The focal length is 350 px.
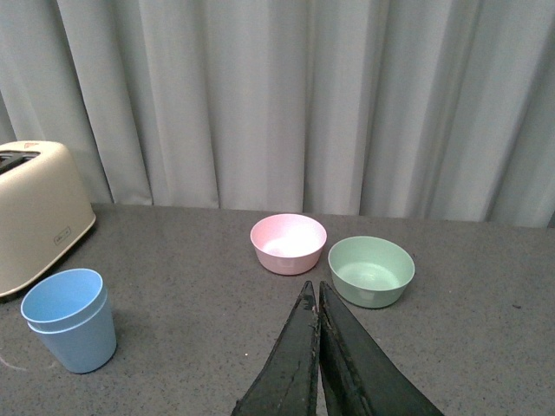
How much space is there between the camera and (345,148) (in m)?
0.623

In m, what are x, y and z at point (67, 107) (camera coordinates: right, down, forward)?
(-0.378, -0.187, 0.613)

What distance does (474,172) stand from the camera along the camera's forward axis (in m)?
0.642

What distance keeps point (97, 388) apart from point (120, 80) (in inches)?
18.68

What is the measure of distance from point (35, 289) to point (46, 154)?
0.853 ft

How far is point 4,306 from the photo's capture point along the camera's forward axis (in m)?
0.482

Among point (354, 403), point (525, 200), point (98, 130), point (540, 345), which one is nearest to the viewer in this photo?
point (354, 403)

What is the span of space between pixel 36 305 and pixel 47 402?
0.335 ft

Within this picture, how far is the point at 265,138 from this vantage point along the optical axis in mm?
615

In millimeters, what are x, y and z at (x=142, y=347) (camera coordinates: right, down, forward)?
(-165, 165, 416)

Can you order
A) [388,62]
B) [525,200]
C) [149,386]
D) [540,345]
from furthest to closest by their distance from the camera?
[525,200] > [388,62] > [540,345] > [149,386]

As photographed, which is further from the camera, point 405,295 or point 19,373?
point 405,295

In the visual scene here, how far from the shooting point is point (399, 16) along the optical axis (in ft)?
1.756

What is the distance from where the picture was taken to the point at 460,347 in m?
0.414

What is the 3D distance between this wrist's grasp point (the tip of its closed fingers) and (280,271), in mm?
425

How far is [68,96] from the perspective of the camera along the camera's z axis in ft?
1.984

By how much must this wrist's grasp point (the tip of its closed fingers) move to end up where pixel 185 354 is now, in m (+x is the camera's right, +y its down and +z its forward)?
(-0.118, 0.146, 0.308)

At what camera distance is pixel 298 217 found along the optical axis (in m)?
0.599

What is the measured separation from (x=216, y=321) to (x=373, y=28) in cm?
48.2

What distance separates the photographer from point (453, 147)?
65.2 centimetres

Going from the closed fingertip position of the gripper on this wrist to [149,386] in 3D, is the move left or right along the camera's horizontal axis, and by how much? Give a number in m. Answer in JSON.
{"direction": "left", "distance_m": 0.148}

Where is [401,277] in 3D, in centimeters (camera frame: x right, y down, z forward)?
(17.6, 9.4, 49.4)

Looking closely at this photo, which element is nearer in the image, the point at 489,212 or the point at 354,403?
the point at 354,403

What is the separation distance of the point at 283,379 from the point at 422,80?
1.982 ft

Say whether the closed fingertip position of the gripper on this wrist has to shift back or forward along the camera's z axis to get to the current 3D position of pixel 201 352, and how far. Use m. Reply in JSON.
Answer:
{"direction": "forward", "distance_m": 0.310}

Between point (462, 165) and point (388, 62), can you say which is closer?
point (388, 62)

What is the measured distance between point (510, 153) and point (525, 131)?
0.147ft
